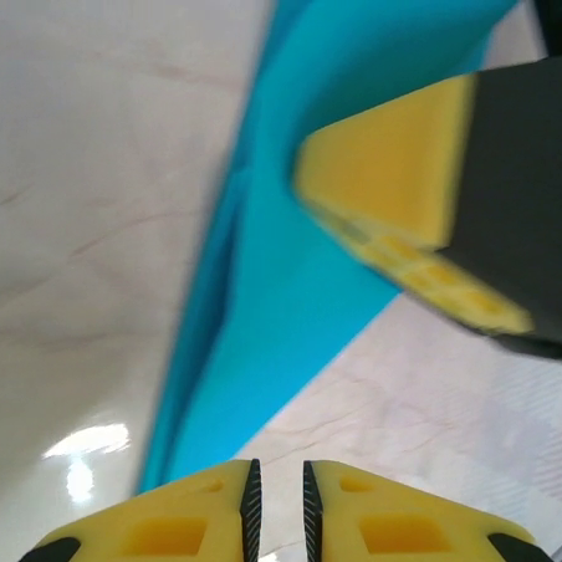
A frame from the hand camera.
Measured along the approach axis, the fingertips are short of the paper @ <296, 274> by 2.0 inches.
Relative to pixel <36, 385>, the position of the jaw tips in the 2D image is lower.
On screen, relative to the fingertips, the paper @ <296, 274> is higher.
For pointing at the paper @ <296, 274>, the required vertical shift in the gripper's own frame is up.
